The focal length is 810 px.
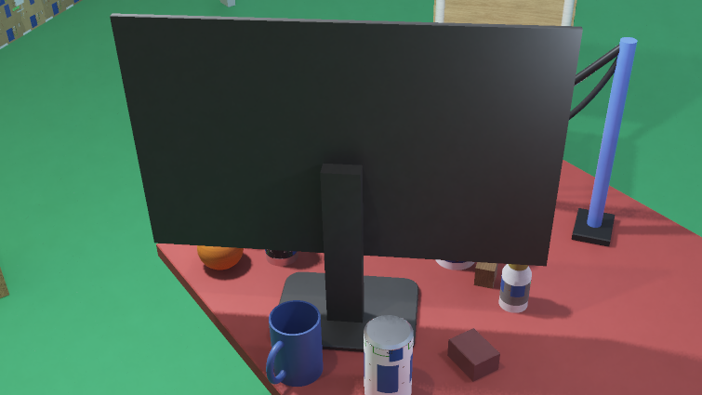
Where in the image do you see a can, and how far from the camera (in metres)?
(388, 362), 1.054 metres

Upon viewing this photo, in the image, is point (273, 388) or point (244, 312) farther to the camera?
point (244, 312)

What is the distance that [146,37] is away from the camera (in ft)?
3.421

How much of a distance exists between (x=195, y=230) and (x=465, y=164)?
0.417 metres

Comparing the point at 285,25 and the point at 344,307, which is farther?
the point at 344,307

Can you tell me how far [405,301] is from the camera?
4.201 feet

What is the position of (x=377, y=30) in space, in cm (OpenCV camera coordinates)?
(3.3, -20.7, 100.0)

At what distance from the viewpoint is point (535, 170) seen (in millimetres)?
1085

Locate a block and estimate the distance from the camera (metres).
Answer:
(485, 274), 1.306 metres

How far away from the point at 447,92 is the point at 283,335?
15.49 inches

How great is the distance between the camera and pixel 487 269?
1300 mm

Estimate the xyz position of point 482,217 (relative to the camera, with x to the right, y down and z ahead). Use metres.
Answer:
(0.185, 0.029, 1.138)

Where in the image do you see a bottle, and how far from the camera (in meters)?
(515, 287), 1.240 meters

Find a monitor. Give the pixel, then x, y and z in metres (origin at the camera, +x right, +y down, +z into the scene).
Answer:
[350,145], at (-0.001, -0.071, 1.097)

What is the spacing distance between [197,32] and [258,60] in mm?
85

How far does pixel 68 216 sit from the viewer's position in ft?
8.938

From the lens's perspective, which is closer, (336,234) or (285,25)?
(285,25)

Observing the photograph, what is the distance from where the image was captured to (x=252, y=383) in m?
2.084

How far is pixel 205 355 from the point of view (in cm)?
217.0

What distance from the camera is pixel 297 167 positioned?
1.128 meters

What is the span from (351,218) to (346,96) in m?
0.180
